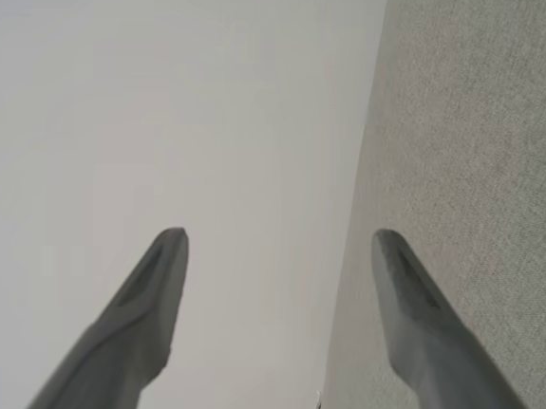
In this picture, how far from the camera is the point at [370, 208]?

14.7 in

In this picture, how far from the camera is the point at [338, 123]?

24.8 in

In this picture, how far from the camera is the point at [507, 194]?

7.4 in

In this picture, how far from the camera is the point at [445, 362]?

3.1 in

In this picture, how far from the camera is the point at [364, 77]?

23.5 in

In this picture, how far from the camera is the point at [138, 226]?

27.0 in

